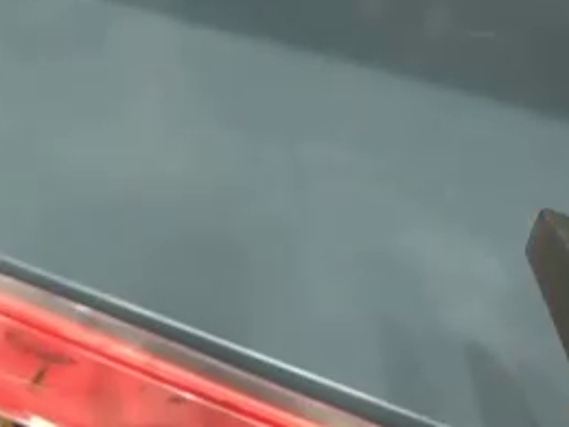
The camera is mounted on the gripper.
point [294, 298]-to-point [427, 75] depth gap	4 in
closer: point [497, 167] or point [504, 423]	point [504, 423]
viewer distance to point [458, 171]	11 in
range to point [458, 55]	14 in
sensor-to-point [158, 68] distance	13 in
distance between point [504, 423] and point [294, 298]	3 in
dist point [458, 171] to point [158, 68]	5 in
